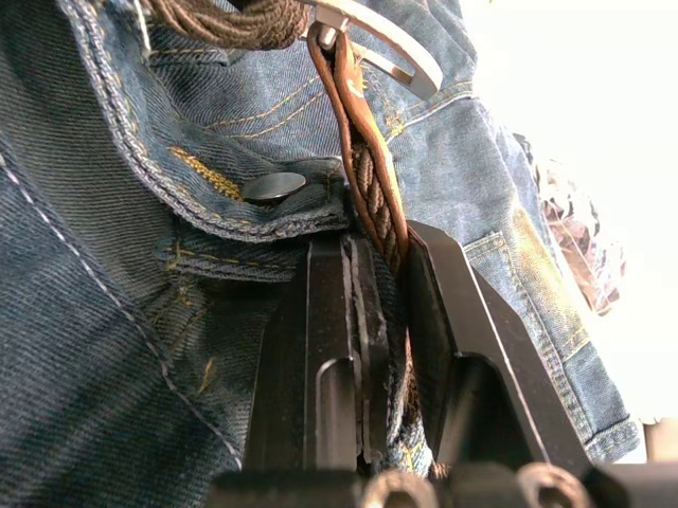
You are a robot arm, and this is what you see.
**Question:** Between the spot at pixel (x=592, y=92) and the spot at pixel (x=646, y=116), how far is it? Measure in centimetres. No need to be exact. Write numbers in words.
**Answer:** seven centimetres

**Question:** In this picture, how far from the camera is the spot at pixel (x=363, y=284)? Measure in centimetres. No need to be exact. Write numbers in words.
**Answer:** seven centimetres

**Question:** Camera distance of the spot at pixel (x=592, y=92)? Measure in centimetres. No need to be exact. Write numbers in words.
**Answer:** fifty-four centimetres

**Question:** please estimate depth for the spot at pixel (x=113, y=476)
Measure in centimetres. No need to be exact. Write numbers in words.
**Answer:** seven centimetres

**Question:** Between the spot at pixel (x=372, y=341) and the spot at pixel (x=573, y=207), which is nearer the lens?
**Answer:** the spot at pixel (x=372, y=341)

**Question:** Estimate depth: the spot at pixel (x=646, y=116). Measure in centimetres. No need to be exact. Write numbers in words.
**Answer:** fifty-two centimetres

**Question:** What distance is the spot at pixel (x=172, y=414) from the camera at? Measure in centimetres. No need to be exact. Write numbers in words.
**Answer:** eight centimetres

